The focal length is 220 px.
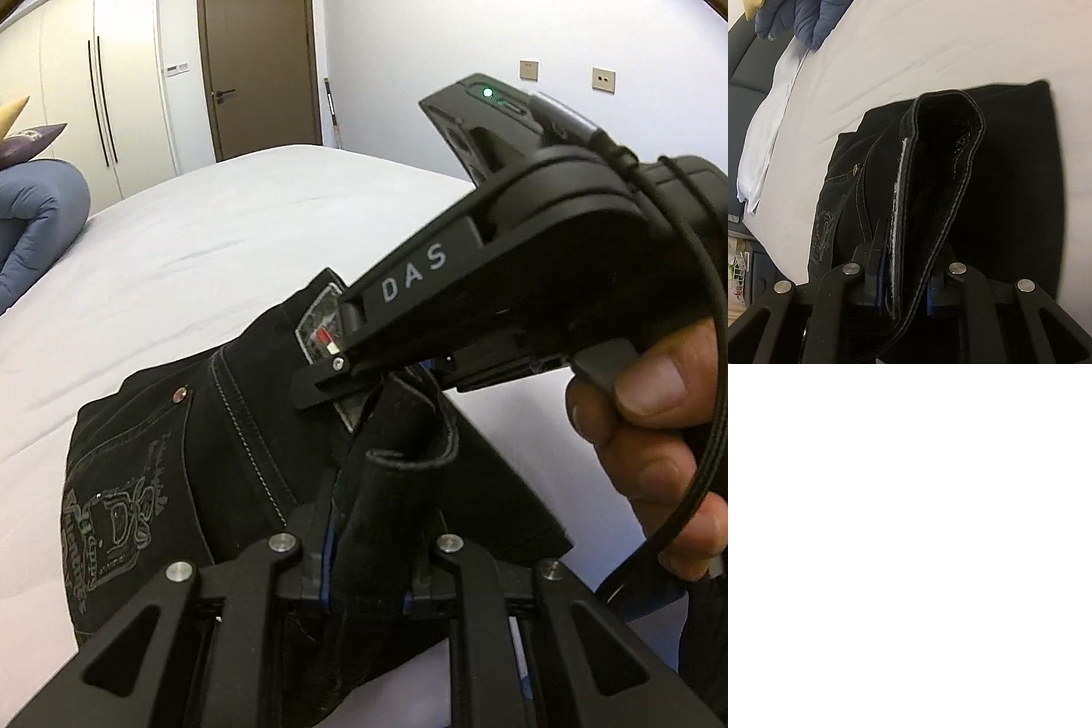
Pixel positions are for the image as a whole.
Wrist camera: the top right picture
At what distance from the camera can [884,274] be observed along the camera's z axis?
8.5cm

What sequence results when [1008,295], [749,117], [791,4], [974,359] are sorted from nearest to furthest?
[974,359] < [1008,295] < [791,4] < [749,117]

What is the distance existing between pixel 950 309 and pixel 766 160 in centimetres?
125.8

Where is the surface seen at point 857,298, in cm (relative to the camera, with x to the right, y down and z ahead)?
(-1.9, 4.2, 7.2)

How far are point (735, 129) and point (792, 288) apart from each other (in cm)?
190.4

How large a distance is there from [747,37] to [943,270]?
233.2 centimetres

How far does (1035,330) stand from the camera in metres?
0.051

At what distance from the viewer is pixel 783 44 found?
1.520 meters

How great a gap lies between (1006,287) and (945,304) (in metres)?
0.026

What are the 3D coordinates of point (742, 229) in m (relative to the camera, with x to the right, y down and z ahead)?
(-1.286, 0.378, 1.361)

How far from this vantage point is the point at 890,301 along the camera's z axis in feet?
0.261

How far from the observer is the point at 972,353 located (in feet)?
0.149

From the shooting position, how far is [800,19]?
2.600 ft

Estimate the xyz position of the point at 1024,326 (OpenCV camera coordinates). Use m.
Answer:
(0.037, 0.047, 0.055)

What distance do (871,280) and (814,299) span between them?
23 millimetres

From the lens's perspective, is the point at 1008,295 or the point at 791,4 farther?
the point at 791,4

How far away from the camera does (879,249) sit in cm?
9.7

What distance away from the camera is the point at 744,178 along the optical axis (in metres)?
1.094

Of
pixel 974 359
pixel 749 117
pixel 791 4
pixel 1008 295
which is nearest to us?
pixel 974 359

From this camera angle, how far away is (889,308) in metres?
0.078

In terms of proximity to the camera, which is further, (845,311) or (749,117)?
(749,117)

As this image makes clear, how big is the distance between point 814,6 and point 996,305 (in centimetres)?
120.3
